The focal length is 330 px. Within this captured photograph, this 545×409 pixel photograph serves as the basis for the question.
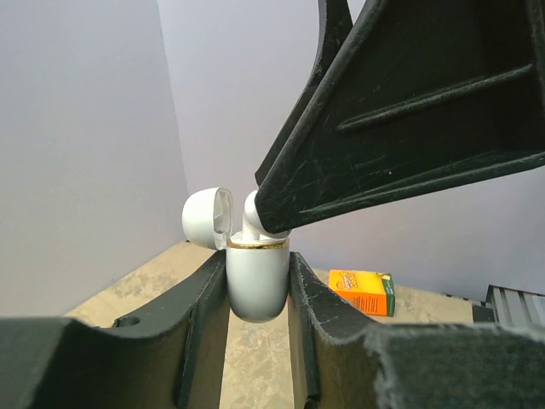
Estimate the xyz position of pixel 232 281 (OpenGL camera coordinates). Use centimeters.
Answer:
(-1.6, -2.6, -11.5)

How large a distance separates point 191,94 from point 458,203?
2.075 ft

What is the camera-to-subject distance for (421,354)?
32mm

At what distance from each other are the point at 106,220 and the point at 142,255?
0.443ft

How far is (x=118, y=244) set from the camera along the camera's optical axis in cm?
73.3

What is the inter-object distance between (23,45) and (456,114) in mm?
676

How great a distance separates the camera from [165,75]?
31.36 inches

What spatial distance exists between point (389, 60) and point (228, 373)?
502 millimetres

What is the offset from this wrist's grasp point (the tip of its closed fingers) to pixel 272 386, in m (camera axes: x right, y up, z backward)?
(0.000, -0.228, -0.317)

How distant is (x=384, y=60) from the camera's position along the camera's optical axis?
89 mm

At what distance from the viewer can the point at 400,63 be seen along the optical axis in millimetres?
89

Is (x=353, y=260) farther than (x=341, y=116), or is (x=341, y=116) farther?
(x=353, y=260)

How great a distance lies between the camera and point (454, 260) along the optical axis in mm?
652

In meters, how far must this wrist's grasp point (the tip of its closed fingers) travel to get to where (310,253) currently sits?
0.663

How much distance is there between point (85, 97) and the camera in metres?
0.629

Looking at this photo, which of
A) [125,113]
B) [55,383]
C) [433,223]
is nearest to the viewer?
[55,383]

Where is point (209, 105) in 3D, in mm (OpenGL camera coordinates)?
(-161, 241, -783)

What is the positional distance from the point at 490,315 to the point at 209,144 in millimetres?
692

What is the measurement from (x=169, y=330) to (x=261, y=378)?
1.543ft

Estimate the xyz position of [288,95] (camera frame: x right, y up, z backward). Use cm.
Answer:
(2.1, 23.1, -68.8)

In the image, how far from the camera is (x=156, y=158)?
2.628ft

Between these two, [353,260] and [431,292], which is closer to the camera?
[431,292]

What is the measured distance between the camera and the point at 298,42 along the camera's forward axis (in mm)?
639

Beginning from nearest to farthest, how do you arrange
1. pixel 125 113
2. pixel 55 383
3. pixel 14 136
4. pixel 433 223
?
pixel 55 383 → pixel 14 136 → pixel 433 223 → pixel 125 113

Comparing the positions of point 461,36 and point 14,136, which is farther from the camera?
point 14,136

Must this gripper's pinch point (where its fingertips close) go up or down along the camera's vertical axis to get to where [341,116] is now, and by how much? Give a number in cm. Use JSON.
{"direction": "up", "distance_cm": 5.0}

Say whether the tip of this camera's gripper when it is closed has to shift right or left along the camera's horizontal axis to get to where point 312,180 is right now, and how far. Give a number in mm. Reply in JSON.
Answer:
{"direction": "right", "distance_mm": 18}
